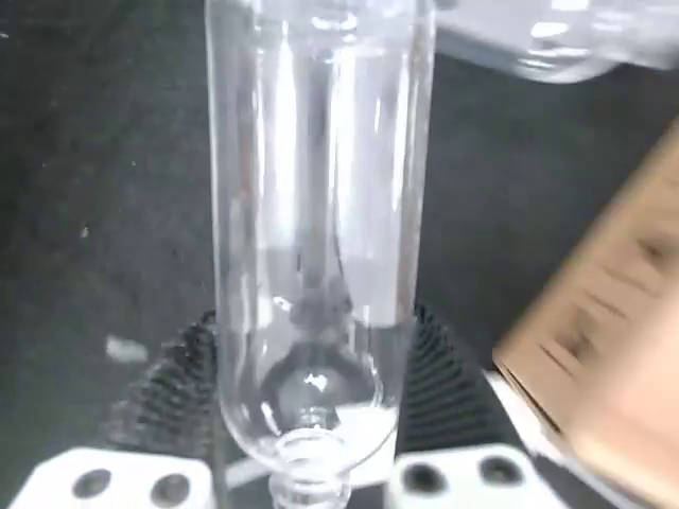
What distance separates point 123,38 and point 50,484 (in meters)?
0.124

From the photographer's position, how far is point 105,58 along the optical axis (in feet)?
0.478

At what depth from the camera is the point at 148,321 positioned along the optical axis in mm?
167

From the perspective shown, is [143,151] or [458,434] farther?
[143,151]

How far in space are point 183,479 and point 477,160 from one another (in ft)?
0.405

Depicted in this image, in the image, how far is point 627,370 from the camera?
0.411ft

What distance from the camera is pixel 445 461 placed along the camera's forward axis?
78 millimetres

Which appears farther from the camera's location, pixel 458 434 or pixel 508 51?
pixel 508 51

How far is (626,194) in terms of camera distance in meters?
0.157

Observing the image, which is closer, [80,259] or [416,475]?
[416,475]

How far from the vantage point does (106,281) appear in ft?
0.537

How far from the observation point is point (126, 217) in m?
0.158

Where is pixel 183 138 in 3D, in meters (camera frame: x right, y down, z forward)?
(-0.048, -0.035, 0.152)

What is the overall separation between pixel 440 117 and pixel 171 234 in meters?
0.095

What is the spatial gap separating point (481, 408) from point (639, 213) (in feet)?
0.316

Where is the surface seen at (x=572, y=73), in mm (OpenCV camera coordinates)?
(73, -54, 148)

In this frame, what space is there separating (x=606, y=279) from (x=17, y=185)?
18.7 centimetres

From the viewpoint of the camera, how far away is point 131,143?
152mm

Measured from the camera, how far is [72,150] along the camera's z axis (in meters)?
0.153

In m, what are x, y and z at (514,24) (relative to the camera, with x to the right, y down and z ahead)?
(0.053, -0.066, 0.142)

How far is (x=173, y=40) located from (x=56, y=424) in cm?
14.1
